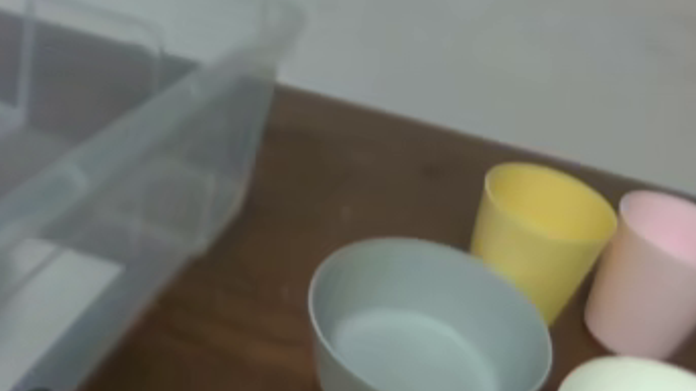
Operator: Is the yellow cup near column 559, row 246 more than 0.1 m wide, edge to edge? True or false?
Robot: false
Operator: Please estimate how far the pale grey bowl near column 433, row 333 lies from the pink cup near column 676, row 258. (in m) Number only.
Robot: 0.134
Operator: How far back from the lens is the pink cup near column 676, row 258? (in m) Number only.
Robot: 0.340
